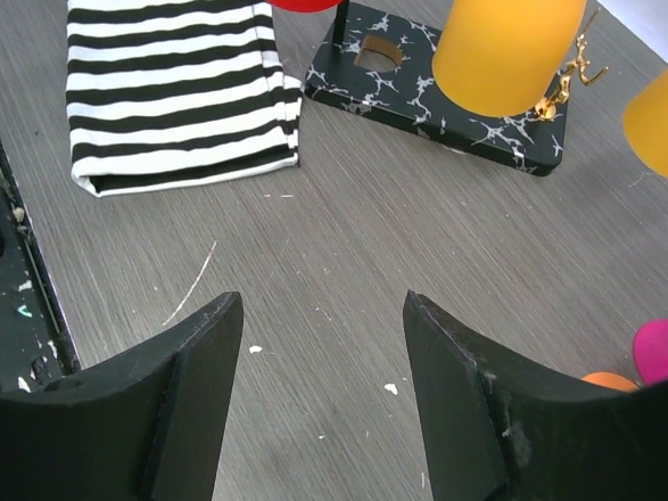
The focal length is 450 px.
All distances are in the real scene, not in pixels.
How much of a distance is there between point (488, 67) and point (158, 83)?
0.308m

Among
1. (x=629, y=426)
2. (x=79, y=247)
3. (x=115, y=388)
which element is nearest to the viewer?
(x=629, y=426)

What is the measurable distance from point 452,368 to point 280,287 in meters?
0.274

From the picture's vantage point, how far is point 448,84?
1.009ft

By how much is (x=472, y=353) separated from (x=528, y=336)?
30.9 centimetres

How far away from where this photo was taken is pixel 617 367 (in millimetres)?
364

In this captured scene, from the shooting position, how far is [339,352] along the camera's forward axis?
1.126 ft

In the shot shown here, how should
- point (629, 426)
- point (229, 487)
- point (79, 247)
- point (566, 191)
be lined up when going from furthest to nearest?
1. point (566, 191)
2. point (79, 247)
3. point (229, 487)
4. point (629, 426)

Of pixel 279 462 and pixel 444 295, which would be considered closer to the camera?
pixel 279 462

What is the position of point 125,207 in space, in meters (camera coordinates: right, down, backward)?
(-0.176, -0.036, -0.374)

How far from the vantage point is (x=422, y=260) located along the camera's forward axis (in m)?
0.385

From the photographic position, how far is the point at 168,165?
14.92 inches

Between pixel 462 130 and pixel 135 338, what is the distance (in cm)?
34.0

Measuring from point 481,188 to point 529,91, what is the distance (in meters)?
0.141

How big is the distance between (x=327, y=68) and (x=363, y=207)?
152 mm

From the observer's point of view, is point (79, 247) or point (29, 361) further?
point (79, 247)

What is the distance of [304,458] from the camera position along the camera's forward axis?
0.308 m

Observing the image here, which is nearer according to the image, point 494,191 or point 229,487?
point 229,487

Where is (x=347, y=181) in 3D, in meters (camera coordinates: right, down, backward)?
(0.012, -0.063, -0.411)

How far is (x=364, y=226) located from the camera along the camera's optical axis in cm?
39.3

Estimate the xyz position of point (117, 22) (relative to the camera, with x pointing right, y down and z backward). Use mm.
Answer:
(-224, -237, -455)

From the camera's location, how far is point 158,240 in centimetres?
36.5

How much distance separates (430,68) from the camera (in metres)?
0.459
